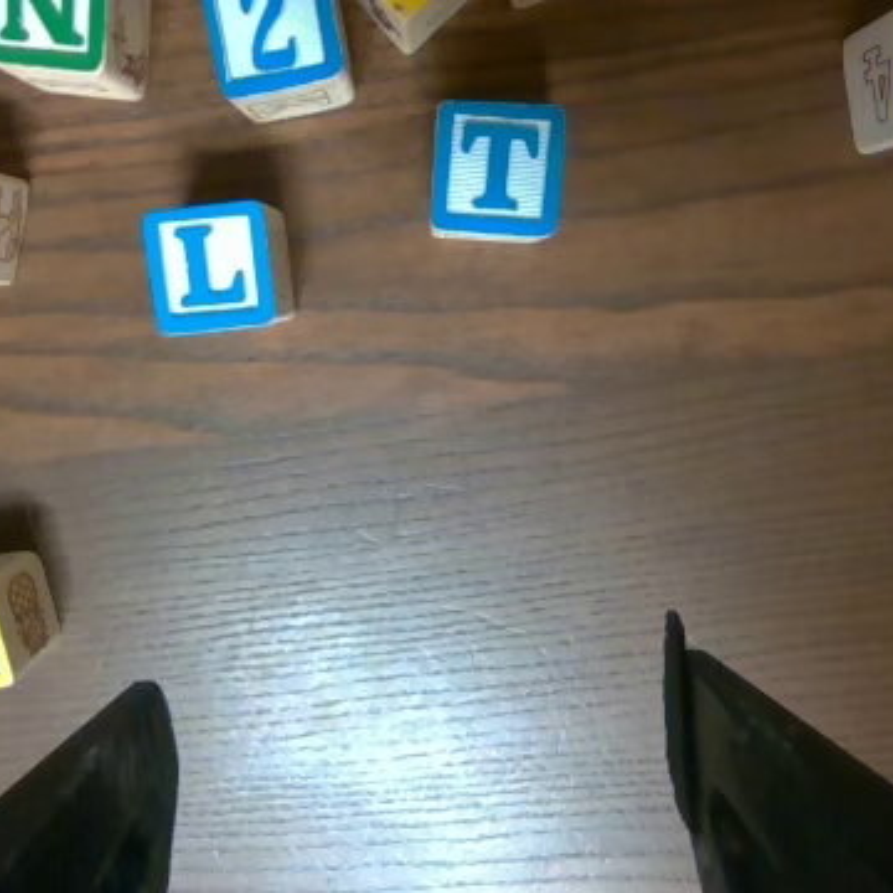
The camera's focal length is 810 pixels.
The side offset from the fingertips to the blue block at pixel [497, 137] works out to 0.02 meters to the right.
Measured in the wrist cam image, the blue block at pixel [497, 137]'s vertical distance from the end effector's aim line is 0.06 meters up.
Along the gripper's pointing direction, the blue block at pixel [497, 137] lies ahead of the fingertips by 0.13 meters.
